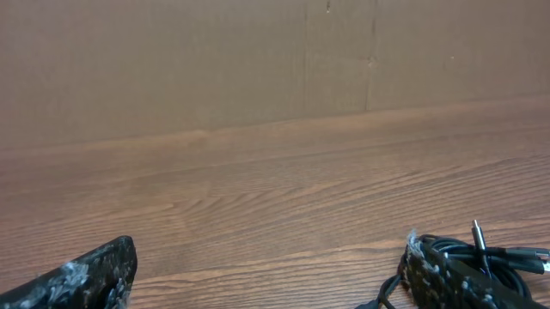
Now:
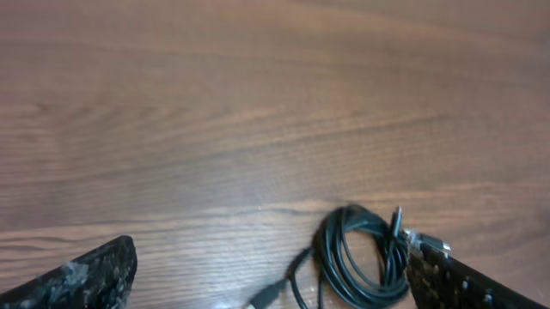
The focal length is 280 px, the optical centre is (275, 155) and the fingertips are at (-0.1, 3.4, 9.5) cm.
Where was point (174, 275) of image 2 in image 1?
[272, 305]
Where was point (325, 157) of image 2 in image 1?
[392, 206]
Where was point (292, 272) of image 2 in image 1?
[383, 295]
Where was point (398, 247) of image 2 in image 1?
[498, 266]
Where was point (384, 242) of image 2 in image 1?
[477, 261]
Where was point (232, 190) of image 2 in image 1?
[312, 238]
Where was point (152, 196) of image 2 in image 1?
[249, 248]
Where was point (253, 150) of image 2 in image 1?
[325, 209]
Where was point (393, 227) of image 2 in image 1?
[477, 242]
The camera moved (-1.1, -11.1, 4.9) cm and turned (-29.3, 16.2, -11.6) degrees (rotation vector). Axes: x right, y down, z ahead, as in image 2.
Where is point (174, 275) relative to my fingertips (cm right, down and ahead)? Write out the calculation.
Match in image 1: (272, 305)
Lens distortion: small
Corrected for the turn = (272, 305) rotated by (29.3, -16.2, 11.6) degrees = (180, 142)
Parallax in y = 142 - 275 = -133 px
Pixels from centre = 142 - 155 = -13 px
Depth = (focal length × move down - pixels from centre × move ahead) / parallax = (280 × (-11.1) - (-13) × 4.9) / (-133) = (-3108 - (-63.7)) / (-133) = -3044.3 / (-133) = 22.9 cm
Right of the camera ≈ -8.3 cm
Down from the camera ≈ 10.0 cm
From the fingertips = (right, down, depth) - fingertips = (-8.3, 10.0, 22.9) - (-0.1, 3.4, 9.5) = (-8.2, 6.6, 13.4) cm
Is that point where the fingertips would close? no
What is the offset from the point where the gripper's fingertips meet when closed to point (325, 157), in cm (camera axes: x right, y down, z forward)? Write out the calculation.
Match in image 1: (392, 206)
Lens distortion: small
Corrected for the turn = (392, 206) rotated by (29.3, -16.2, 11.6) degrees = (310, 74)
Parallax in y = 74 - 157 = -83 px
Pixels from centre = 74 - 155 = -81 px
Depth = (focal length × move down - pixels from centre × move ahead) / parallax = (280 × (-11.1) - (-81) × 4.9) / (-83) = (-3108 - (-396.9)) / (-83) = -2711.1 / (-83) = 32.7 cm
Right of the camera = (x - centre x) × depth / focal length = (325 - 275) × 32.7 / 280 = 5.8 cm
Down from the camera = (y - centre y) × depth / focal length = (157 - 155) × 32.7 / 280 = 0.2 cm
From the fingertips = (right, down, depth) - fingertips = (5.8, 0.2, 32.7) - (-0.1, 3.4, 9.5) = (5.9, -3.2, 23.2) cm
Is that point where the fingertips would close? no
